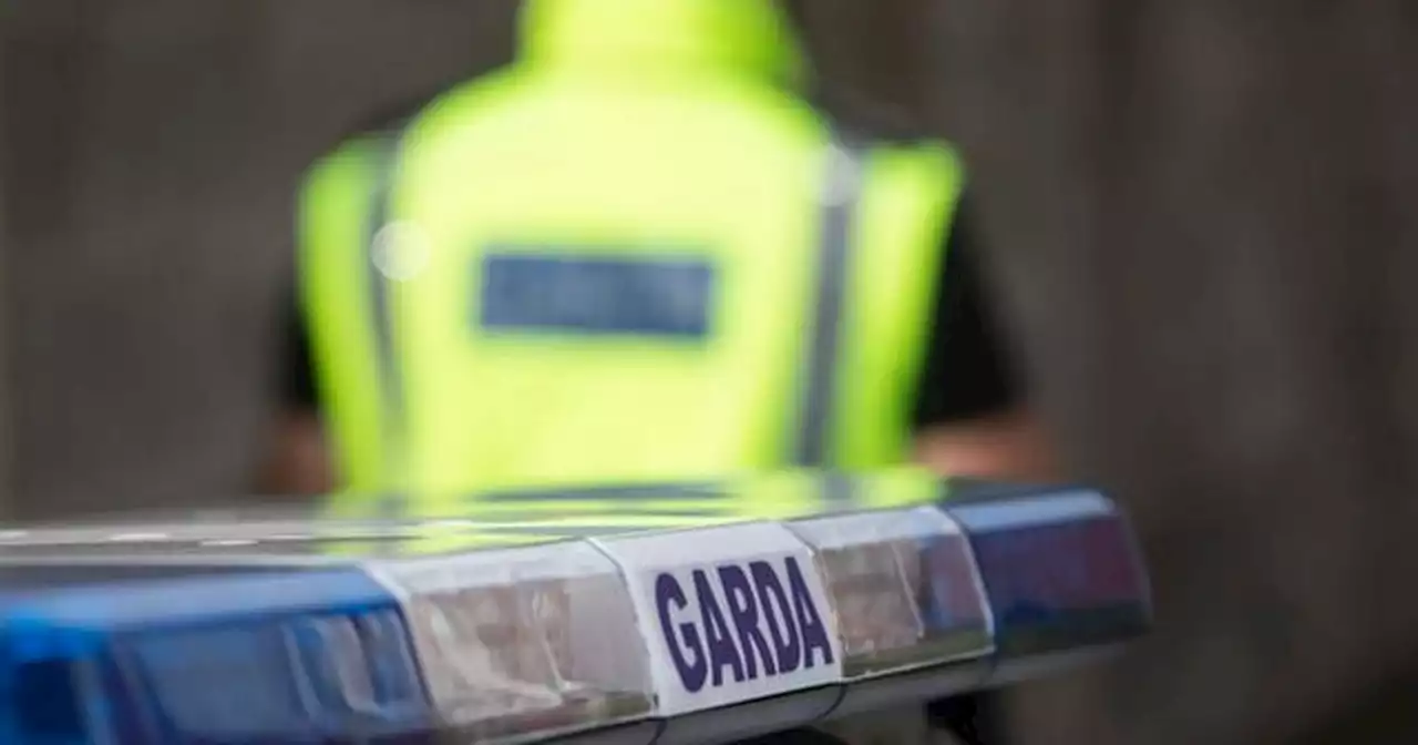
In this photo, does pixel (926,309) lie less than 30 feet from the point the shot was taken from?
Yes
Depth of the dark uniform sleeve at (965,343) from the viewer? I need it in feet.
12.0 feet
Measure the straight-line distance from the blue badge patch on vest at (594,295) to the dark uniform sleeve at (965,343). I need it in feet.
1.0 feet
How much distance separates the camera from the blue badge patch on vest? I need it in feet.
11.8 feet
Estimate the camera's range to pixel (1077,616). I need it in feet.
7.8 feet
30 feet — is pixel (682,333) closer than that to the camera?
Yes
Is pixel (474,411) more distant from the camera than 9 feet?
Yes
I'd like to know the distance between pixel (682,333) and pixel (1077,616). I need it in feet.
3.8 feet
